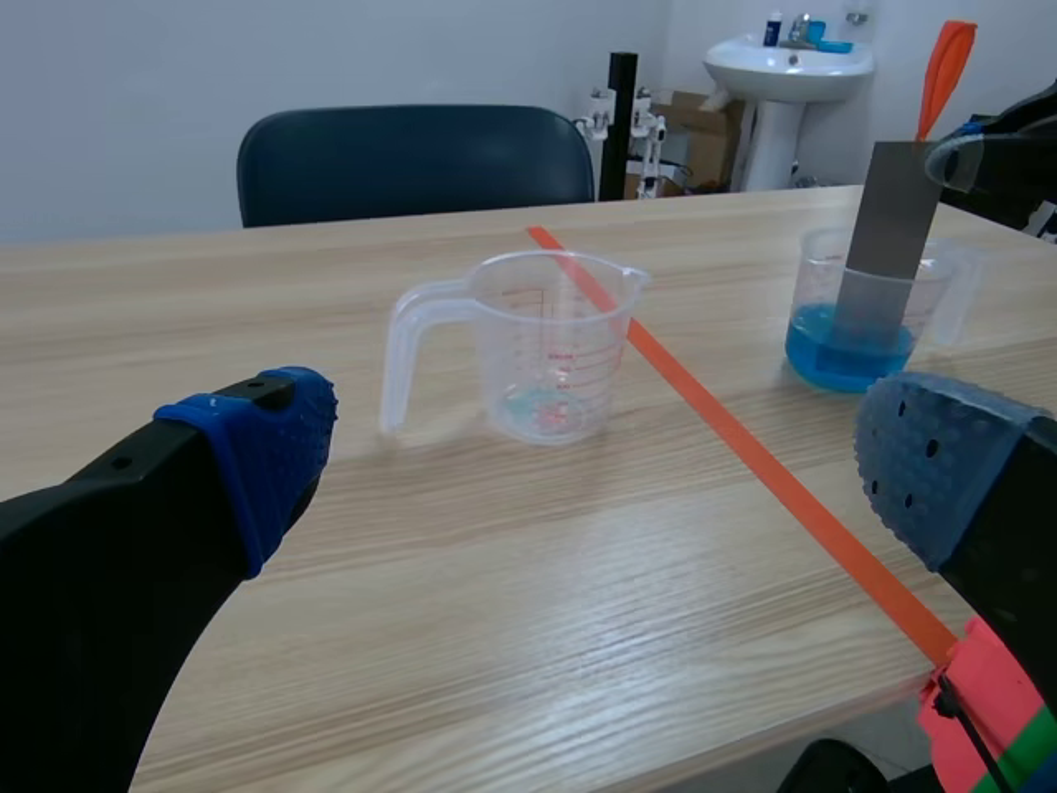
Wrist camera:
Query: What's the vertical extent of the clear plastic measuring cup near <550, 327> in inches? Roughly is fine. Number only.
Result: 3
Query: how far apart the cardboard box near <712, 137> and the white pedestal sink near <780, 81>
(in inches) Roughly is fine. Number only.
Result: 14
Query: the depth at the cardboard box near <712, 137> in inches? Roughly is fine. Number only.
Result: 103
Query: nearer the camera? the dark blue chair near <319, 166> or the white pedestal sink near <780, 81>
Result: dark blue chair
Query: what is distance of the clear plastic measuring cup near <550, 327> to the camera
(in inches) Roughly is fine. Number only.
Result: 12
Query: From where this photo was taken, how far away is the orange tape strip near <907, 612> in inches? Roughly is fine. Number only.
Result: 11
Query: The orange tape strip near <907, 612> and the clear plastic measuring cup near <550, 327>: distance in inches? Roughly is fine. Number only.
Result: 8
